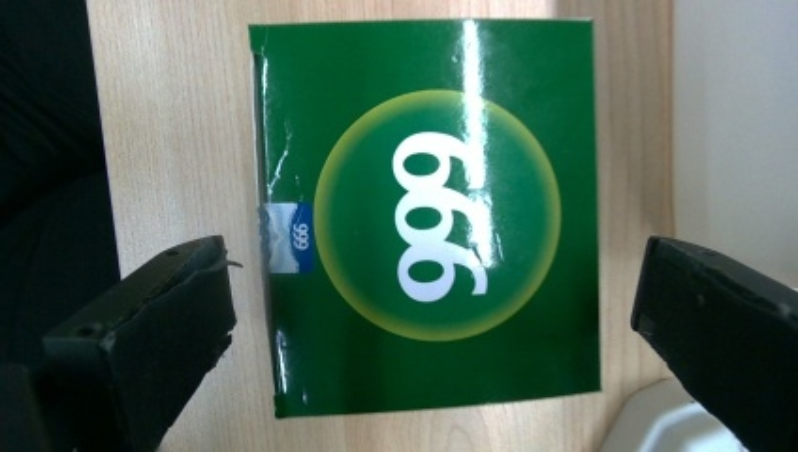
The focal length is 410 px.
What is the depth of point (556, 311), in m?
0.092
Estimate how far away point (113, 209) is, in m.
0.157
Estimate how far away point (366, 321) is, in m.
0.089
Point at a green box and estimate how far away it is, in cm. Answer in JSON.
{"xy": [424, 119], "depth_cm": 8.7}
